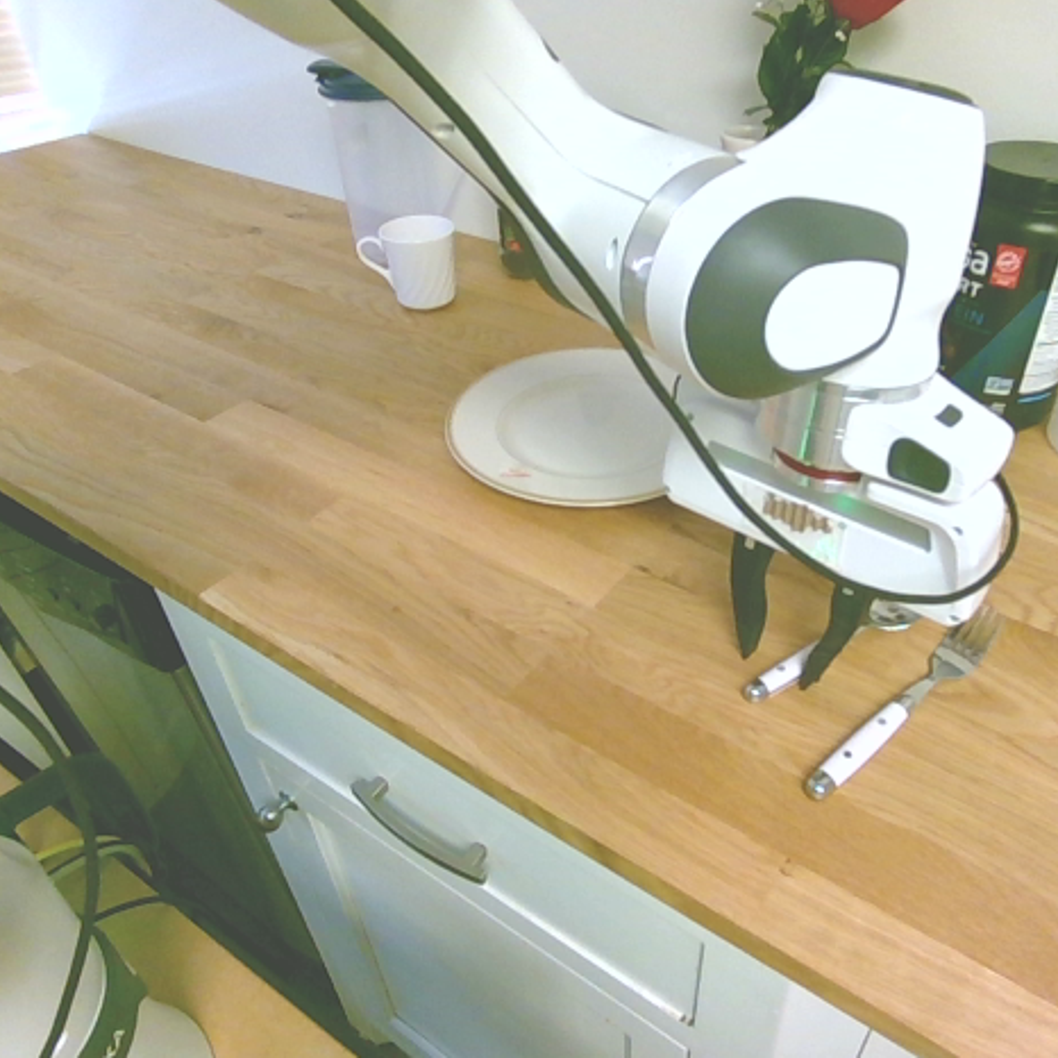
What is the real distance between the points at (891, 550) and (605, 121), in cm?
25.7
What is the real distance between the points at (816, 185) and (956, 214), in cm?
7.9
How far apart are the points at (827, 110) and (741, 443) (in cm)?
18.9
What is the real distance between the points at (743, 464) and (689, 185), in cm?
19.3
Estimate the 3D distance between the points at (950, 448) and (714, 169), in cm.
17.2
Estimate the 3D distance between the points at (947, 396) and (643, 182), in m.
0.194
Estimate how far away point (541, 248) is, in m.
0.420
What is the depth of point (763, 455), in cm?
49.9
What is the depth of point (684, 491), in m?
0.547
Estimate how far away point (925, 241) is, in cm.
38.5
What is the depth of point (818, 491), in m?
0.488
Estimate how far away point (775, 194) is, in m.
0.337
